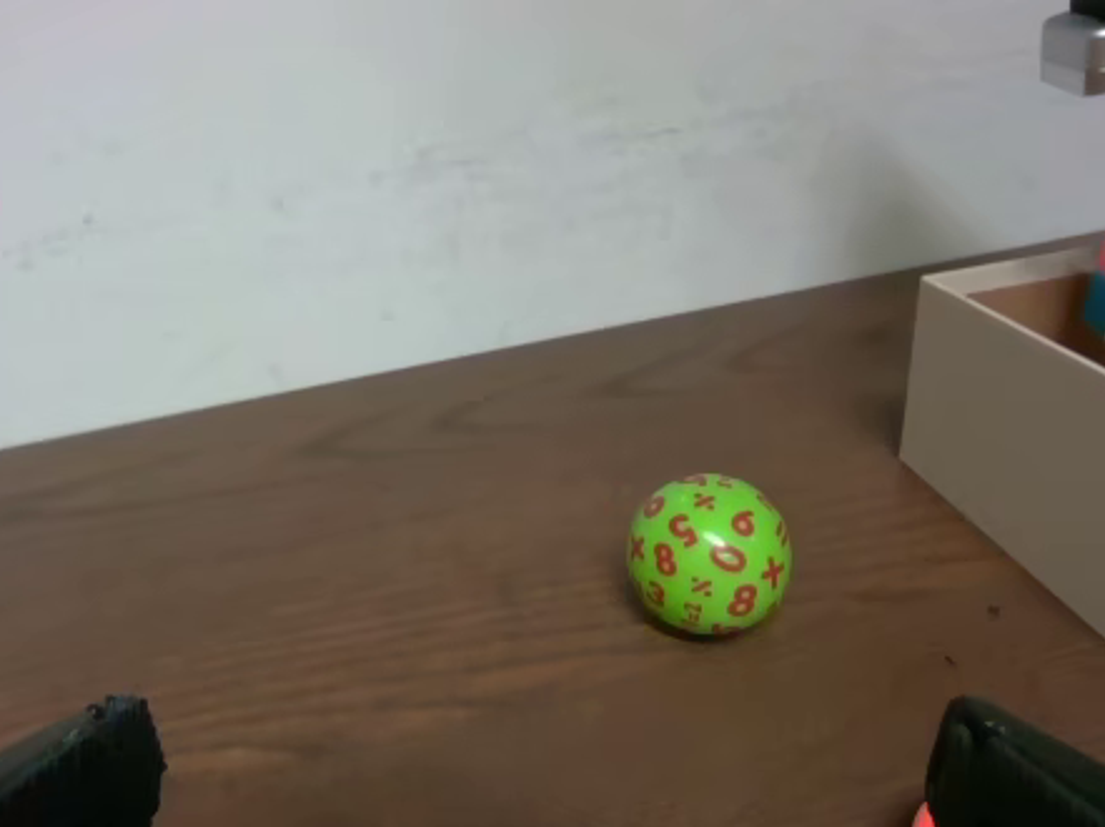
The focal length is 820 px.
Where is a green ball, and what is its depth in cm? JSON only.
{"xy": [710, 552], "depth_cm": 30.9}
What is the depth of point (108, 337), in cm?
56.1
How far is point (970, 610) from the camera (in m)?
0.338
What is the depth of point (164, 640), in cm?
38.5
